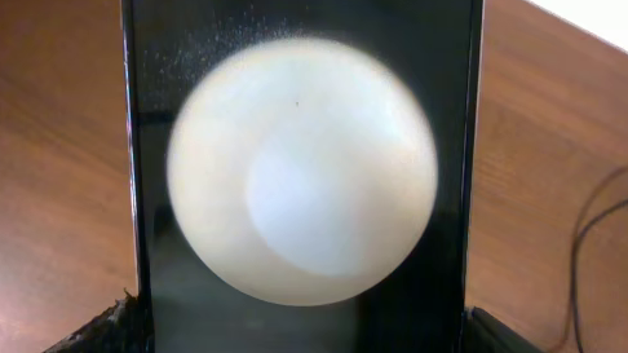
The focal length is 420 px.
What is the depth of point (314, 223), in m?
0.089
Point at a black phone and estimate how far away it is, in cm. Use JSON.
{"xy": [304, 48], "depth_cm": 8.6}
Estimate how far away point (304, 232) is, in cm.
8.9
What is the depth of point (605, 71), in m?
0.539
